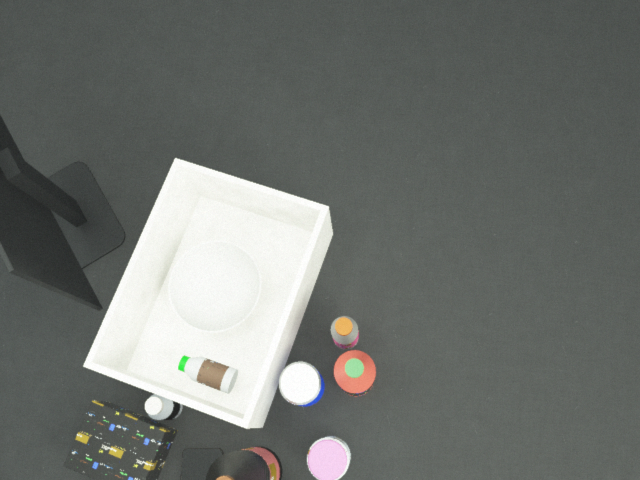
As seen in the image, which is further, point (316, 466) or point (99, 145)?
point (99, 145)

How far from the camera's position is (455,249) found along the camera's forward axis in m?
1.27

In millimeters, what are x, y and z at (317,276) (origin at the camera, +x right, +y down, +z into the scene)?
(-5, 73, 1273)

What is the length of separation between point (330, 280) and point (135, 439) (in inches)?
18.23

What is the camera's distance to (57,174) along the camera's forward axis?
4.470 feet

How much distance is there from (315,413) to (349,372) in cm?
23.5

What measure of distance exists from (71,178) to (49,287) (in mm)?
453

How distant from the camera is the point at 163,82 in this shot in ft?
4.65

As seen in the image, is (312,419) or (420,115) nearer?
(312,419)

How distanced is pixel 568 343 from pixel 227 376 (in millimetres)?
643

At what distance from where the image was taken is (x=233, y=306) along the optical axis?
4.137ft

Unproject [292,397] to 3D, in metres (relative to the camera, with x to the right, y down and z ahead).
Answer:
(-0.048, 0.272, 1.106)

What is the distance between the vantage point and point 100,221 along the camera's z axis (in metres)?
1.33

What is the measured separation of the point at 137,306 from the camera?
3.931 ft

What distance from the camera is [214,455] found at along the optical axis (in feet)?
3.89

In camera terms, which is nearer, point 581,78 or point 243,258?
point 243,258

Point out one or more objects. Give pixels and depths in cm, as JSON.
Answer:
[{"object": "monitor", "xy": [38, 230], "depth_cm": 107.2}]

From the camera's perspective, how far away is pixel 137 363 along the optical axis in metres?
1.25
